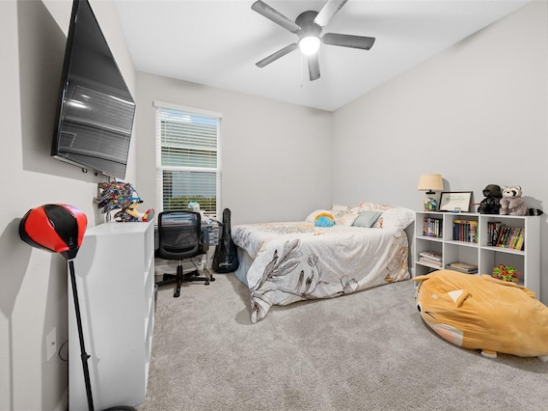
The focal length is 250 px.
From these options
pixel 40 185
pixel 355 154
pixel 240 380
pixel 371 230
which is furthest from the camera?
pixel 355 154

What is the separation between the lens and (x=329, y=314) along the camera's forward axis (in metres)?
2.24

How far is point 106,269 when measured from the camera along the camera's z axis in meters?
1.26

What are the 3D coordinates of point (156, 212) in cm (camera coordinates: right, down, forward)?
(-168, 10, 360)

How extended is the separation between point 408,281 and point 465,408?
6.29 ft

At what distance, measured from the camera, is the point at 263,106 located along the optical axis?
4.22 m

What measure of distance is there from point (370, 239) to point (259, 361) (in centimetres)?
184

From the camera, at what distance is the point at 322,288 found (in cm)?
254

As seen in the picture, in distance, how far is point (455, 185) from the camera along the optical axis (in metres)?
2.81

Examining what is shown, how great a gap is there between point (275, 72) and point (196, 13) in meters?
1.29

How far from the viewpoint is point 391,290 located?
2746 millimetres

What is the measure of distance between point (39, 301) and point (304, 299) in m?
2.02

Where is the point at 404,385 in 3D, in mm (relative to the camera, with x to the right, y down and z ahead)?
(754, 1034, 1399)

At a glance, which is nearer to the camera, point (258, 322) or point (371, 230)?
point (258, 322)

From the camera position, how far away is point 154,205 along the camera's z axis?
3.55 meters

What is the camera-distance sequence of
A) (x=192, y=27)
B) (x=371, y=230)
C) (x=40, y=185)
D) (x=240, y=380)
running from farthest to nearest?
(x=371, y=230) → (x=192, y=27) → (x=240, y=380) → (x=40, y=185)

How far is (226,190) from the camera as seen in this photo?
395cm

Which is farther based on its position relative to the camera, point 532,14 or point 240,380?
point 532,14

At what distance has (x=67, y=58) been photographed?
1.12 m

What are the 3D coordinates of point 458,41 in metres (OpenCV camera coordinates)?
(2.10, -1.85, 2.75)

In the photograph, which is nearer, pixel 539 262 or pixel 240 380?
pixel 240 380

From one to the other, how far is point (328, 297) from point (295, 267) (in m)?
0.52

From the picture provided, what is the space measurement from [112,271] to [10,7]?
1.12m
